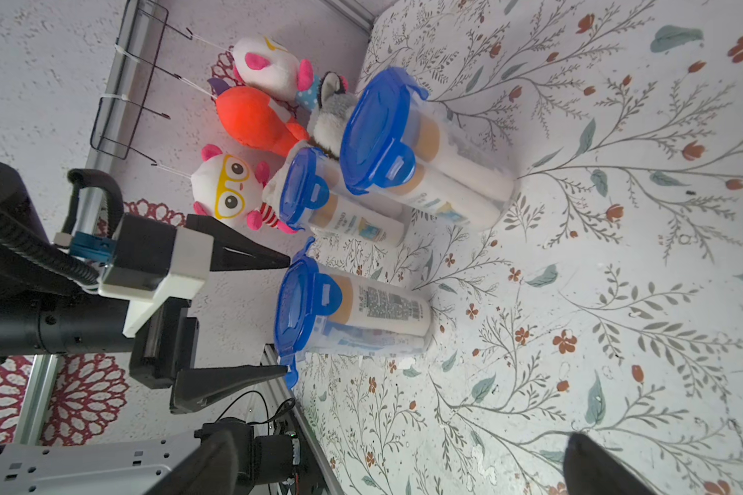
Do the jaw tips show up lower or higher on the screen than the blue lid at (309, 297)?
lower
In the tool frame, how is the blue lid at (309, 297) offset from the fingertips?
3.1 inches left, then 2.4 inches down, then 6.9 inches forward
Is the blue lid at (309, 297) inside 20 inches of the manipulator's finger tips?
yep
